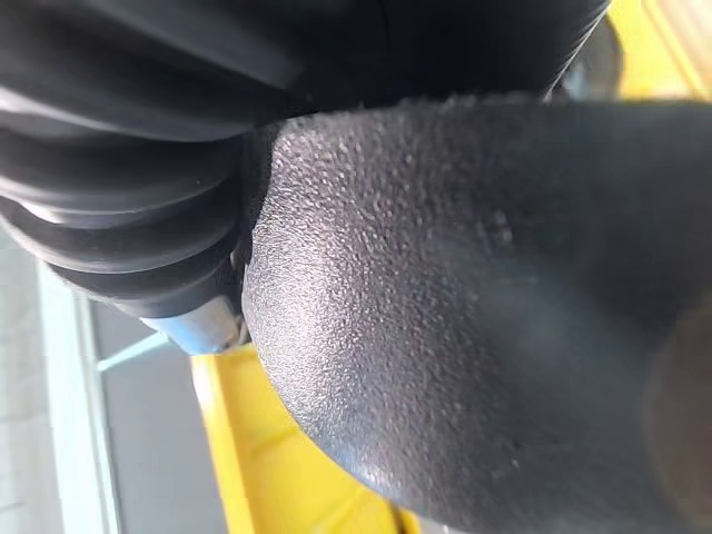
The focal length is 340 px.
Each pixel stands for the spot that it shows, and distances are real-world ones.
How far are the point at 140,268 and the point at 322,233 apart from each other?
0.036 meters

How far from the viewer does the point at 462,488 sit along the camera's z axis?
63mm

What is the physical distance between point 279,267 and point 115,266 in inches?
1.18

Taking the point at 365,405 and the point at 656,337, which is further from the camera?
the point at 365,405

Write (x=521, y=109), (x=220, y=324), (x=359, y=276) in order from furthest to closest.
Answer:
(x=220, y=324) → (x=359, y=276) → (x=521, y=109)

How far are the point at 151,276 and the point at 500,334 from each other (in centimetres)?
6.6

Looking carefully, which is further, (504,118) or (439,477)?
(439,477)

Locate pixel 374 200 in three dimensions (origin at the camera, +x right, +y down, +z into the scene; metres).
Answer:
(0.005, -0.013, 0.055)

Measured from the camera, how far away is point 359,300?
0.204 feet

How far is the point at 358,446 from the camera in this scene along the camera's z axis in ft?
0.247

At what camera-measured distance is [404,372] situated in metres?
0.062

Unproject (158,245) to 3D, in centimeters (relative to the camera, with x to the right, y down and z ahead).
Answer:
(-3.4, -0.7, 6.2)

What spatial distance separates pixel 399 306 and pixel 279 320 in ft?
0.091

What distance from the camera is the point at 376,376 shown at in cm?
6.6

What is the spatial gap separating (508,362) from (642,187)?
0.029 metres

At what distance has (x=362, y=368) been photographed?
6.7cm

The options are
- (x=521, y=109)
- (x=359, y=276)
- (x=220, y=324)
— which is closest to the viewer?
(x=521, y=109)

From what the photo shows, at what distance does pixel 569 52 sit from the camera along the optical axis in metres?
0.070

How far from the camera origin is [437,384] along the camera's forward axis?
0.059m

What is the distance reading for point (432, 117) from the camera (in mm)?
46

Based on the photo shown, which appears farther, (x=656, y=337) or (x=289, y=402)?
(x=289, y=402)

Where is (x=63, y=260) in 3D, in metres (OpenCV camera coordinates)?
(-0.052, -0.004, 0.063)
